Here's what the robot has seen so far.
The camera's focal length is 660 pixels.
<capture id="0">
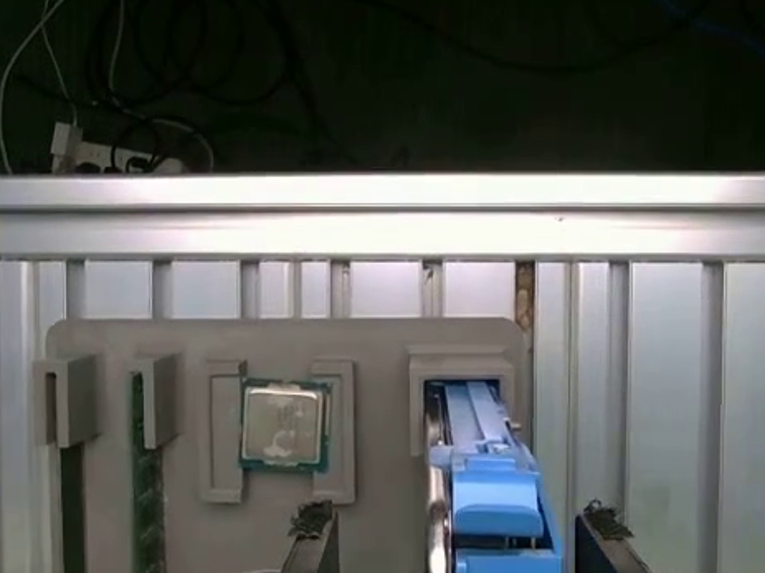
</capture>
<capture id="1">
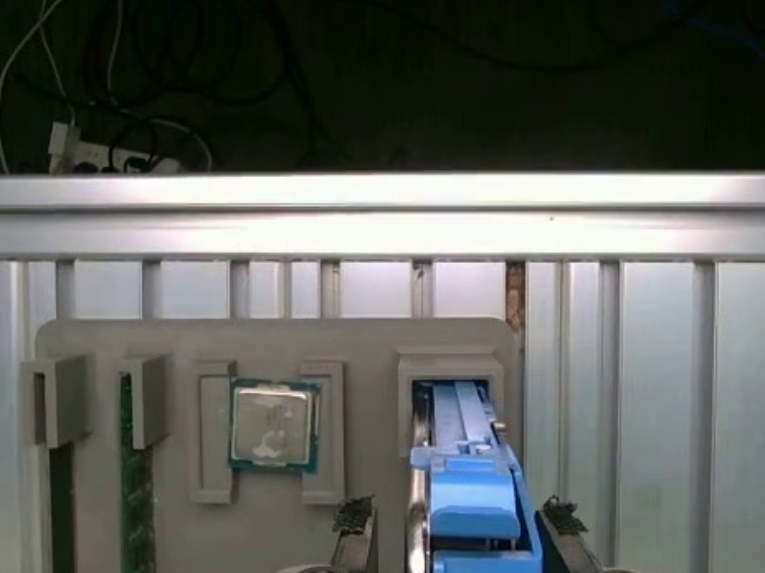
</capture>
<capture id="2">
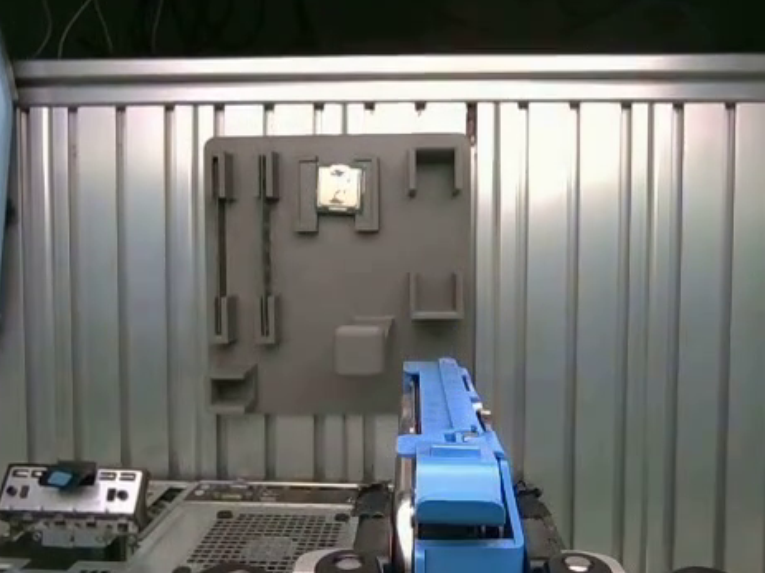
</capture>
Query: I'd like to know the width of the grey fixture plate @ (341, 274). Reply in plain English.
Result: My estimate is 205mm.
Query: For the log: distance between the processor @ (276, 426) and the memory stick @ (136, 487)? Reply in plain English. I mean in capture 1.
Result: Somewhere around 64mm.
